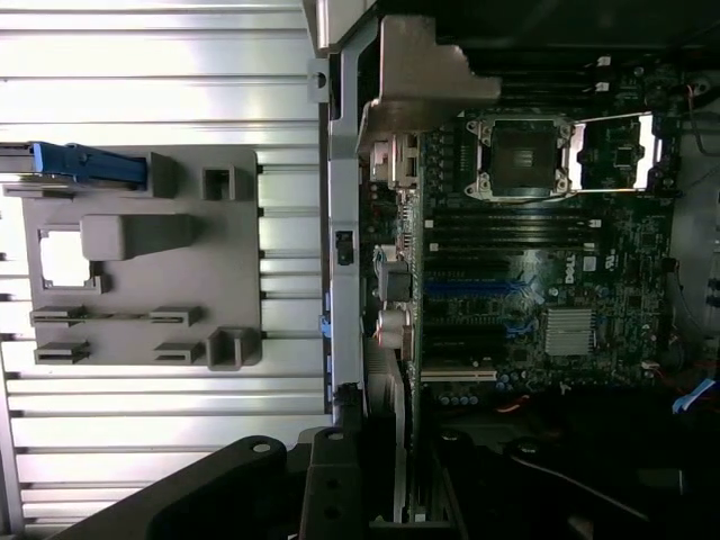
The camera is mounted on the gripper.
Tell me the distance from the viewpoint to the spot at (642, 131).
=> 348 mm
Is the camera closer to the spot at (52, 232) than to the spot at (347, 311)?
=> no
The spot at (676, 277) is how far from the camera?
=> 382 mm
